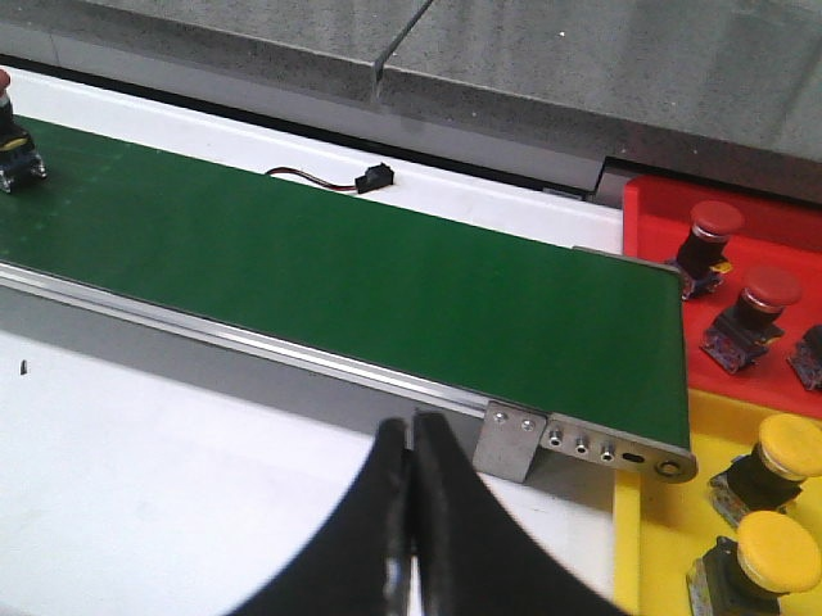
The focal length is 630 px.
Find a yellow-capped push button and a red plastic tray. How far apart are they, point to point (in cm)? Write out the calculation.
Yellow-capped push button: at (789, 436), depth ~ 34.0 cm
Red plastic tray: at (780, 234), depth ~ 58.1 cm
Gap in the image plane ~ 18.9 cm
Depth gap = 58.1 - 34.0 = 24.1 cm
Straight-line distance = sqrt(gap in the image plane**2 + depth gap**2) = sqrt(18.9**2 + 24.1**2) = 30.6 cm
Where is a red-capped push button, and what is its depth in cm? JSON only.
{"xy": [714, 217], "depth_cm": 48.0}
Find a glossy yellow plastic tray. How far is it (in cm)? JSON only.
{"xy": [665, 522], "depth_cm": 37.9}
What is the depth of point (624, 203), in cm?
57.6
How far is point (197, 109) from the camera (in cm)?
68.4
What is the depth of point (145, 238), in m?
0.418
